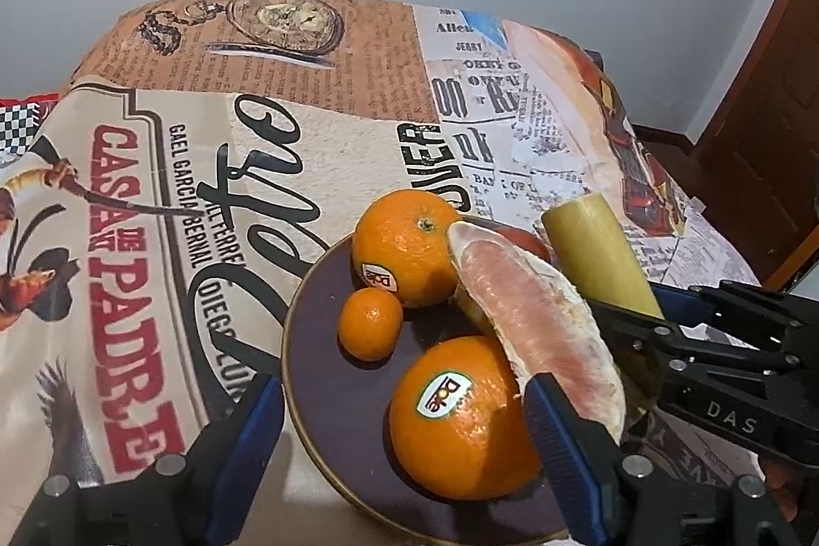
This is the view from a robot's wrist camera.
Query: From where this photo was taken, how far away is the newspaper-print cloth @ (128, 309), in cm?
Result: Depth: 19.1 cm.
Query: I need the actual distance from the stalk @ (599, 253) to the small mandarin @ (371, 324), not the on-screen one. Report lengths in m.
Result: approx 0.111 m
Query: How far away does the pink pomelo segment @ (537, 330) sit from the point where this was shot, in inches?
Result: 5.7 in from the camera.
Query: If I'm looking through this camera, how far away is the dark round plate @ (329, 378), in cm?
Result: Depth: 18.5 cm.
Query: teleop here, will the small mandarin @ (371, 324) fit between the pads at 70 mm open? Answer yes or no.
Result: yes
